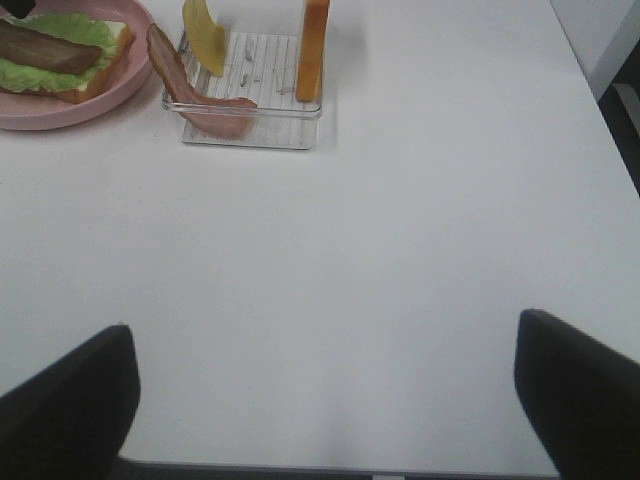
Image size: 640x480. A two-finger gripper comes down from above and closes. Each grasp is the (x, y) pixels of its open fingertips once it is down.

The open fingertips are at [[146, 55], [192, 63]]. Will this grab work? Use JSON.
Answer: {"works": true}

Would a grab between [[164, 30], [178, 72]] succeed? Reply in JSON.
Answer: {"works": false, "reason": "slips"}

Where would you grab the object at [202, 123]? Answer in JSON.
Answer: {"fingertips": [[141, 67], [188, 65]]}

